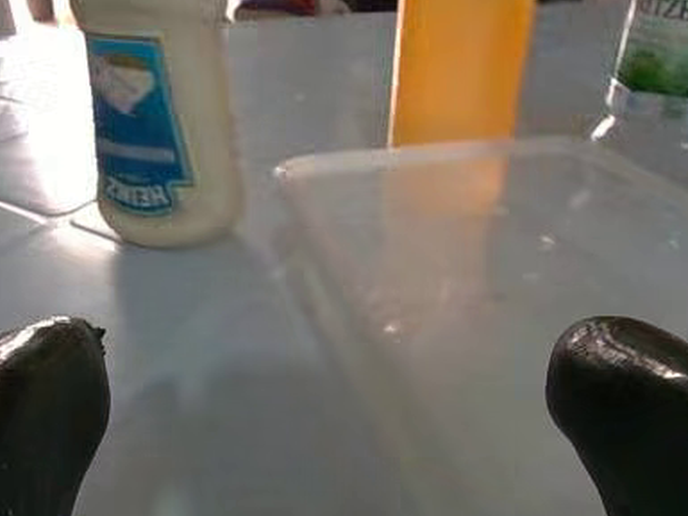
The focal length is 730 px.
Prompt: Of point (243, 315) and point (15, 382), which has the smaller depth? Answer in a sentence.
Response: Depth-wise, of point (243, 315) and point (15, 382), the nearer is point (15, 382).

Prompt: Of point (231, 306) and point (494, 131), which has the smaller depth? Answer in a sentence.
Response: Depth-wise, of point (231, 306) and point (494, 131), the nearer is point (231, 306).

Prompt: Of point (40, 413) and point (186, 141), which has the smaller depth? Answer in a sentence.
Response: Depth-wise, of point (40, 413) and point (186, 141), the nearer is point (40, 413).

